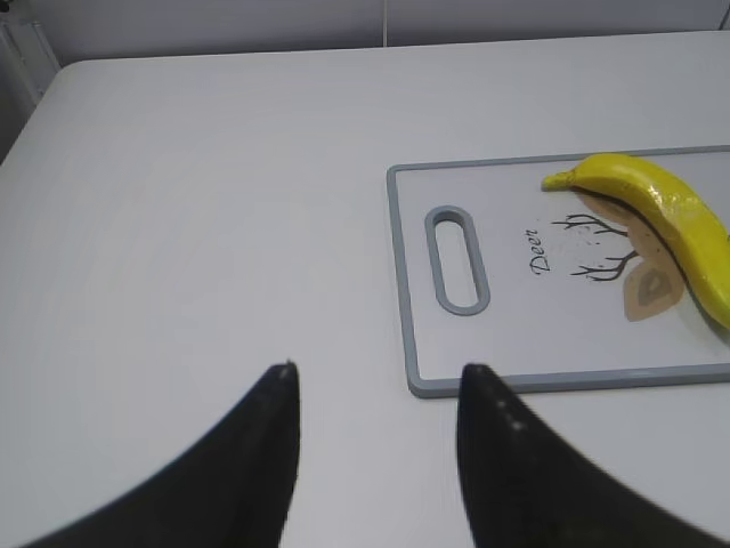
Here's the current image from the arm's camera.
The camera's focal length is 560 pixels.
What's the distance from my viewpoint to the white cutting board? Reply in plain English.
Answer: The estimated depth of the white cutting board from the camera is 0.417 m.
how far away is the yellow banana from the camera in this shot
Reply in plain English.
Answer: Along the camera's viewing axis, the yellow banana is 0.412 m out.
